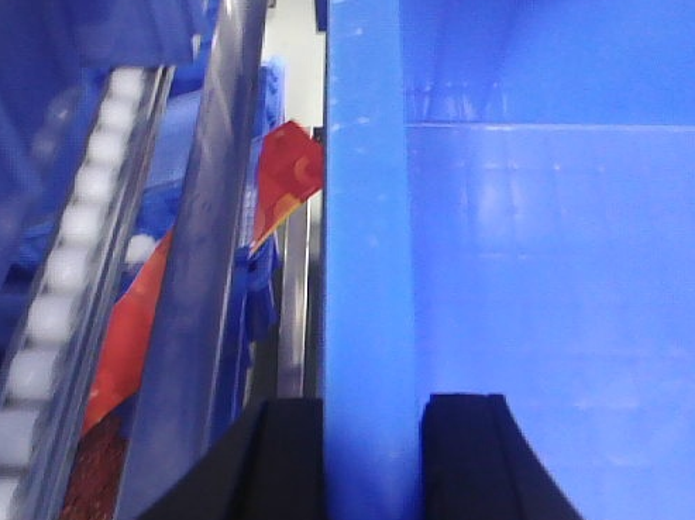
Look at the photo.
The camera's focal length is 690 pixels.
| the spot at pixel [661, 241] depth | 30.6 centimeters |
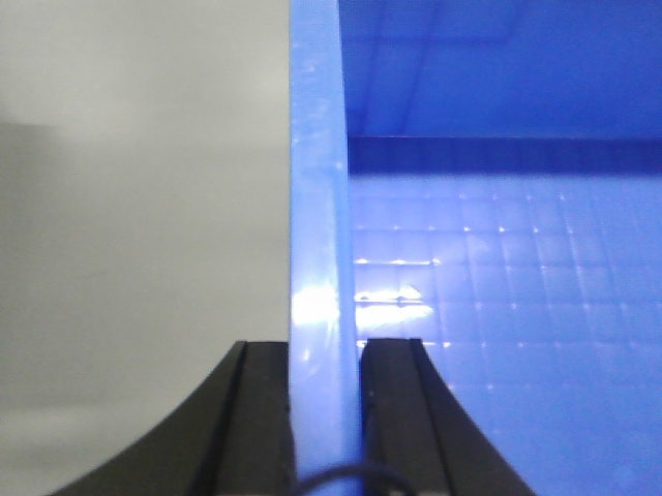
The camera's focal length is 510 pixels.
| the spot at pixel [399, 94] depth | 30.9 centimeters |
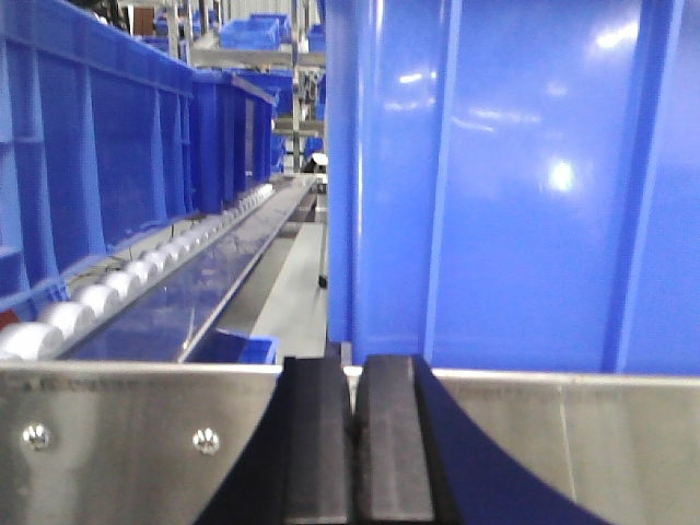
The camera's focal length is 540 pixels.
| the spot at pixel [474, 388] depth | 19.8 centimeters |
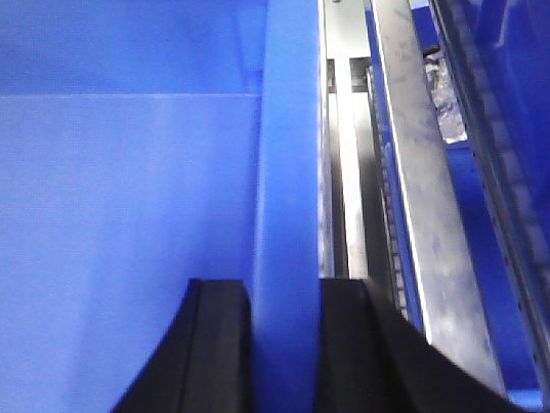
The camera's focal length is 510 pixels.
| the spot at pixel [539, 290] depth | 31.5 centimeters |
